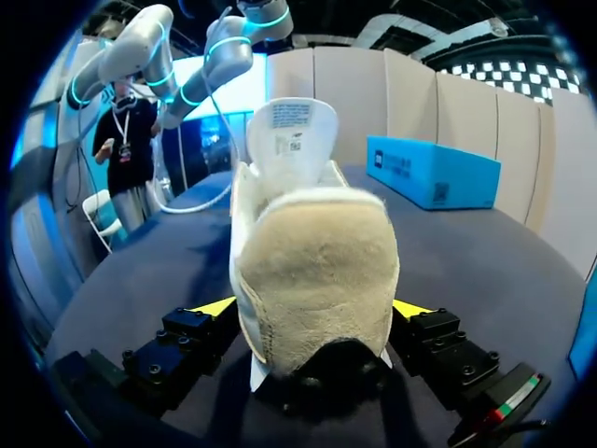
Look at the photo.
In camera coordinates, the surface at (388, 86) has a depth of 53 inches.
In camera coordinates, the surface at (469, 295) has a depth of 6 inches.
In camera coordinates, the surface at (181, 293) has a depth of 7 inches.
